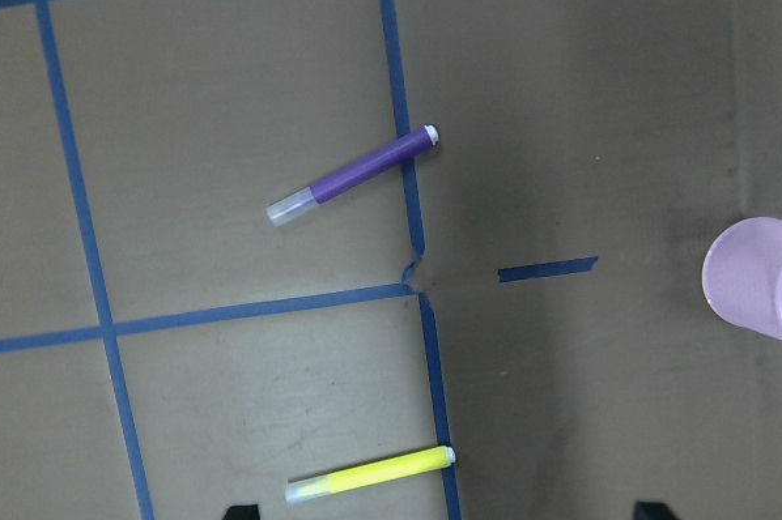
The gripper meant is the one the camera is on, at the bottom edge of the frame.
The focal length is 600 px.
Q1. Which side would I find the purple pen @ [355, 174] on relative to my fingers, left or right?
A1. Left

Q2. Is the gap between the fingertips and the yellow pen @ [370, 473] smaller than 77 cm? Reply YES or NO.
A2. YES

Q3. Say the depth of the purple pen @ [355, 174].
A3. 42.8 cm

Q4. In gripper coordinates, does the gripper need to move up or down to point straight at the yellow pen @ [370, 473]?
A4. Down

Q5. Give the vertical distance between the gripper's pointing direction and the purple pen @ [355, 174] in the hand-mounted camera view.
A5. 11.2 cm up

